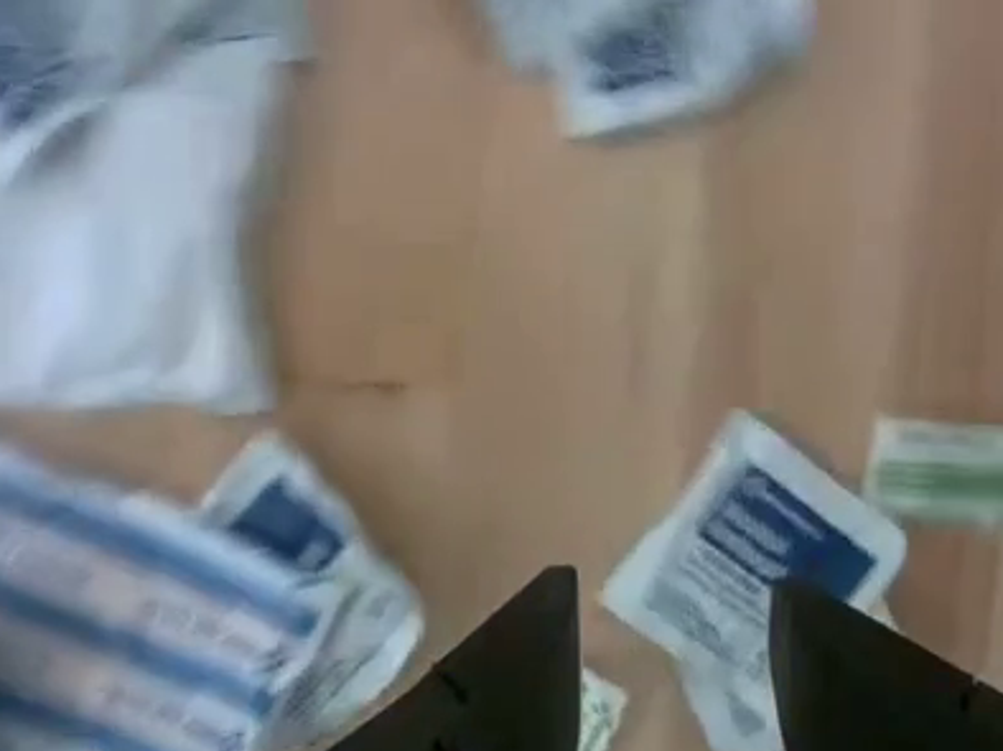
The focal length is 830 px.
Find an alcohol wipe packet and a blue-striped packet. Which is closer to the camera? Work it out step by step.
Alcohol wipe packet: pixel (770, 523), depth: about 18.3 cm
Blue-striped packet: pixel (154, 632), depth: about 15.8 cm
Comparison: 15.8 < 18.3
Answer: blue-striped packet
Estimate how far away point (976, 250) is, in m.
0.180
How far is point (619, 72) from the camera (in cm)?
15.4
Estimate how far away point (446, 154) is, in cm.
15.5
